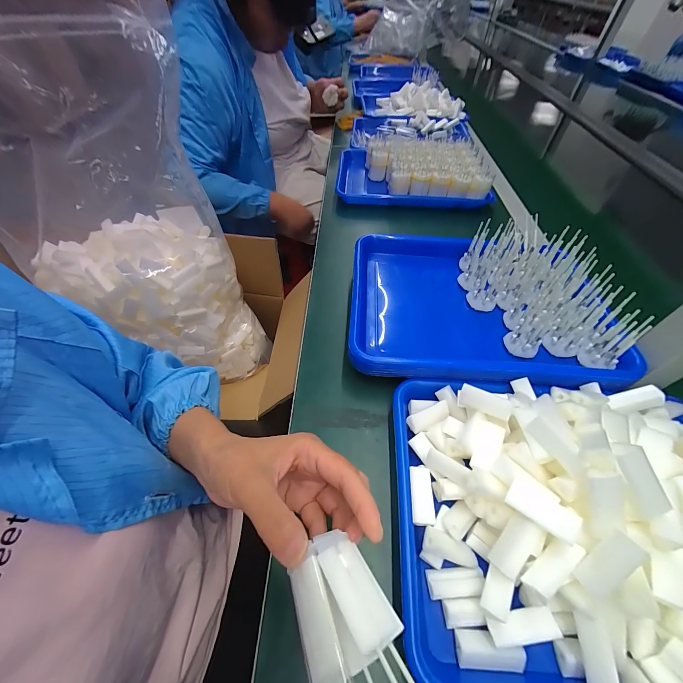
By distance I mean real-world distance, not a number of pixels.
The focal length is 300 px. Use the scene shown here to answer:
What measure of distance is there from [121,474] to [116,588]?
75mm

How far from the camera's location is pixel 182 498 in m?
0.27

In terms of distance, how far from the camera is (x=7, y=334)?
0.511 ft

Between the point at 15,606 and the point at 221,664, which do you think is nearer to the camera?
the point at 15,606

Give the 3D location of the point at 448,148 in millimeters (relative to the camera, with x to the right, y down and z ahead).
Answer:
(246, -445, 686)

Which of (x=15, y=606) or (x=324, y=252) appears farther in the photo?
(x=324, y=252)

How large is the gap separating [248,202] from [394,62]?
1248mm

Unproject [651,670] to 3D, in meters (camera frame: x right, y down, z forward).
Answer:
(0.204, 0.216, 0.196)

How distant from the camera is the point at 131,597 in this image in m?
0.21

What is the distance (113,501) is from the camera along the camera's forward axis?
0.681ft

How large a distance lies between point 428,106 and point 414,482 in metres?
1.08

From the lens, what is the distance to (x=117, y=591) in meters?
0.20

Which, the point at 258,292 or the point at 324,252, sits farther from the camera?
the point at 258,292

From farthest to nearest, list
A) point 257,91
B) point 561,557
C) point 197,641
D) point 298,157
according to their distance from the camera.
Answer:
point 298,157
point 257,91
point 197,641
point 561,557

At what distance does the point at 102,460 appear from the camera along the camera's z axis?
0.661ft

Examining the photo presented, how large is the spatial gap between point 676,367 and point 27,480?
0.56m

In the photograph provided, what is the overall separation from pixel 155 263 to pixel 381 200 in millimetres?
441

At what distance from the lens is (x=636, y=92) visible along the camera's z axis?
4.875 ft

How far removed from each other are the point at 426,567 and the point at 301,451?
0.15 metres

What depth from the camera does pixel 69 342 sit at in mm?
224

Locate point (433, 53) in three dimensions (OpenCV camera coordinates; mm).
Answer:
(479, -1507, 1560)

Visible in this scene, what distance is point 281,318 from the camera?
779 mm

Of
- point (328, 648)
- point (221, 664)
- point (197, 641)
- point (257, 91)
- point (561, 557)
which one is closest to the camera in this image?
point (328, 648)
